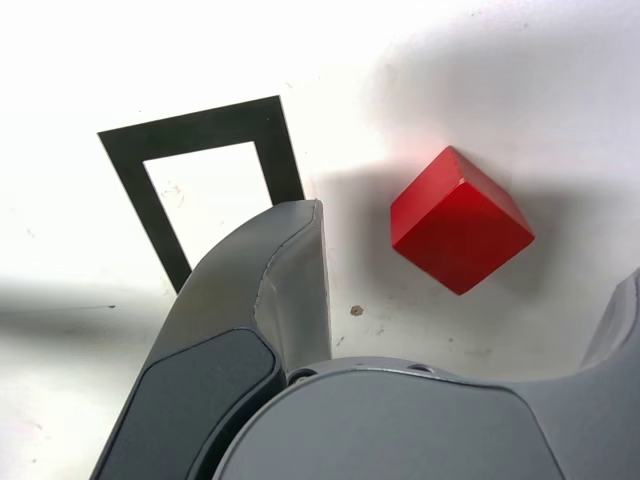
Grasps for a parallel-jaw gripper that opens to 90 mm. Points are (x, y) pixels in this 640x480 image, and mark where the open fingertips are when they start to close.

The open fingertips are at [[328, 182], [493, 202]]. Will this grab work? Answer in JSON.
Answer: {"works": false, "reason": "finger_hits_object"}

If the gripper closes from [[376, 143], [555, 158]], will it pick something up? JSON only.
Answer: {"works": false, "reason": "slips"}

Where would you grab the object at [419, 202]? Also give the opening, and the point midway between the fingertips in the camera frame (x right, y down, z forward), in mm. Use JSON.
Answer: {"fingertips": [[397, 271], [520, 128]], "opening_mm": 87, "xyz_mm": [62, -15, 181]}

